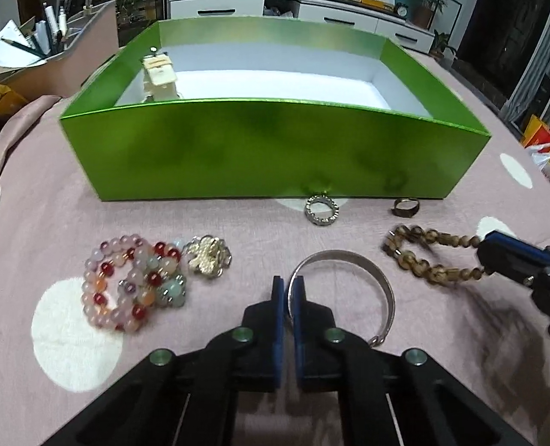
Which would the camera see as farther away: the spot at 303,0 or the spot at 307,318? Farther: the spot at 303,0
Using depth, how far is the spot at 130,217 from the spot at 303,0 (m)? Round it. Straight line: 1.82 metres.
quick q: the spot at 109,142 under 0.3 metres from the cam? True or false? true
